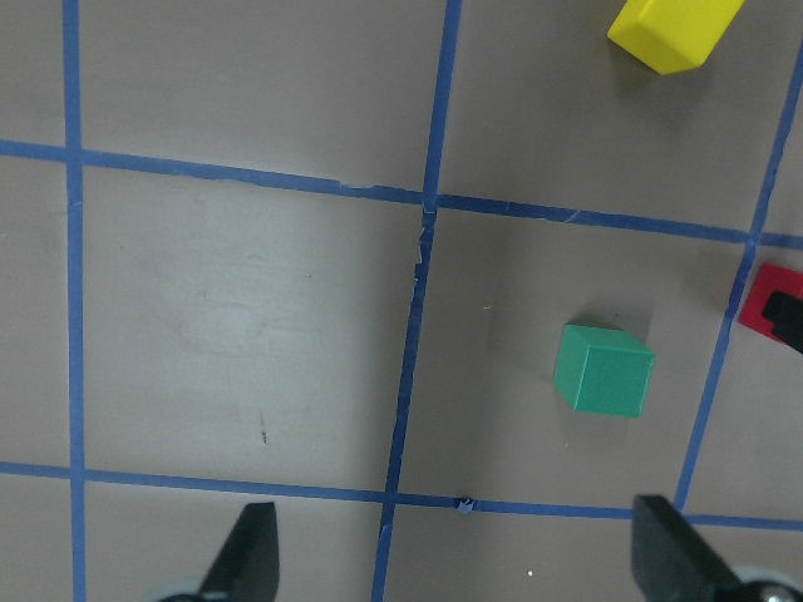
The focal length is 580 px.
Need to know: does aligning with the green cube near (604, 369) require a leftward move of the jaws?
1: No
2: Yes
1: No
how much further does the gripper need to advance to be level with the green cube near (604, 369)
1: 24cm
2: 12cm
3: 6cm
4: 3cm
1: 24cm
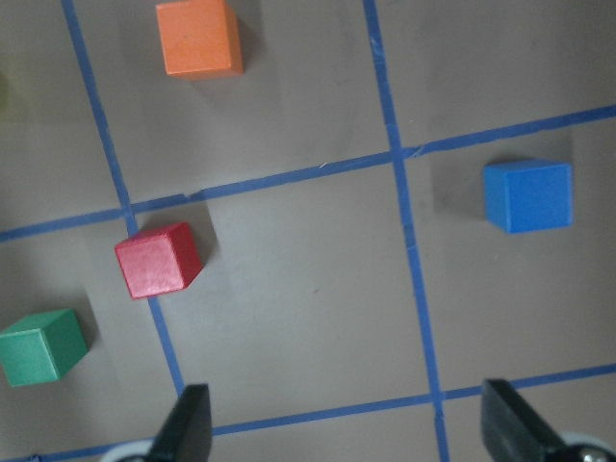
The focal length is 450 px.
Need to know: does aligning with the green cube near (41, 346) require a leftward move of the jaws?
1: No
2: Yes
2: Yes
how much further does the gripper need to advance to be level with the green cube near (41, 346)
1: 42cm
2: 22cm
2: 22cm
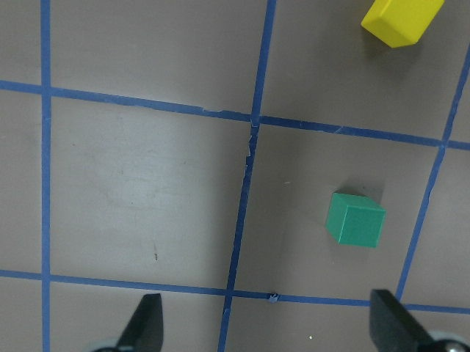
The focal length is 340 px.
Need to know: does aligning with the green cube near (355, 221) require a leftward move of the jaws?
1: Yes
2: No
2: No
how much further does the gripper need to advance to be level with the green cube near (355, 221)
1: 24cm
2: 42cm
1: 24cm
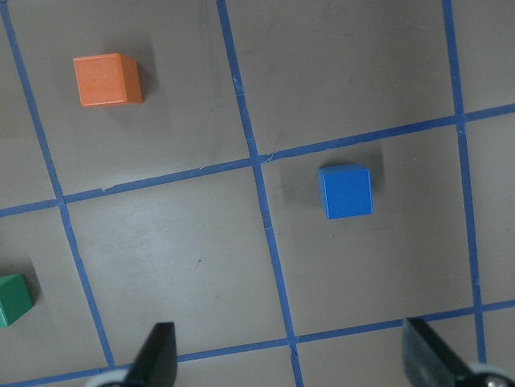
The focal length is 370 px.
Need to know: does aligning with the green cube near (14, 297) require a leftward move of the jaws?
1: No
2: Yes
2: Yes
how much further does the gripper need to advance to be level with the green cube near (14, 297)
1: 29cm
2: 60cm
1: 29cm
